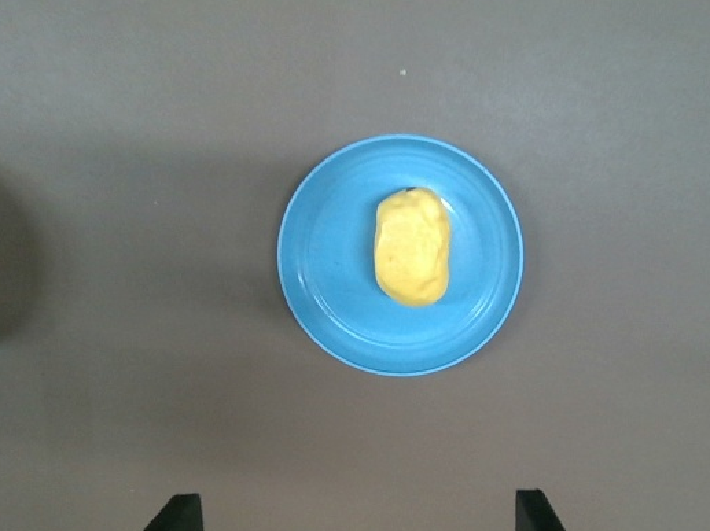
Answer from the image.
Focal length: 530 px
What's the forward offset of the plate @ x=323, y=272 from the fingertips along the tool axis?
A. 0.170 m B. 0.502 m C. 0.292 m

C. 0.292 m

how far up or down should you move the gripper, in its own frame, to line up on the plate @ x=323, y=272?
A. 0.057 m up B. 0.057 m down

A. 0.057 m up

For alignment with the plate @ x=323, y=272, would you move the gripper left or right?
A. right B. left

B. left

